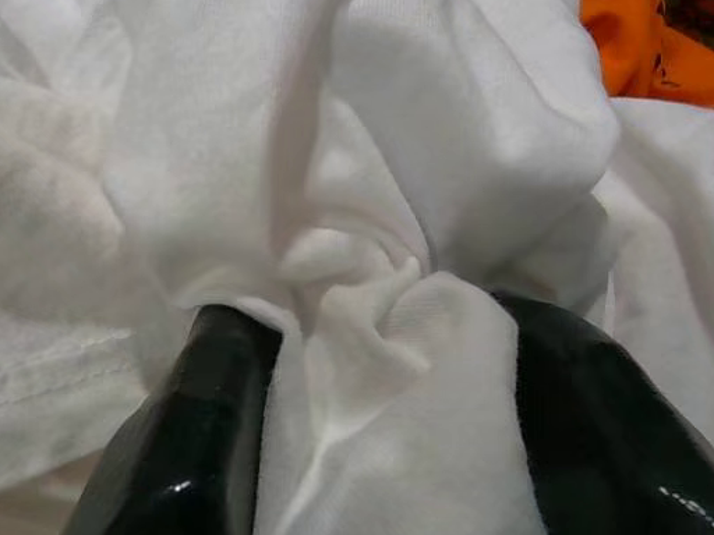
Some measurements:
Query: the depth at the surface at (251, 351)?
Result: 7.4 centimeters
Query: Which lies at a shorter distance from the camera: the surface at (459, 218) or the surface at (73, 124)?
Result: the surface at (459, 218)
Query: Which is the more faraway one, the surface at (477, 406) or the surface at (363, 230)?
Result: the surface at (363, 230)
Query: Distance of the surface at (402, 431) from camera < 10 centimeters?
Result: yes
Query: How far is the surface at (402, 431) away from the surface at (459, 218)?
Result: 3.5 centimeters
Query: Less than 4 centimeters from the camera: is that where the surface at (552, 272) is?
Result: no
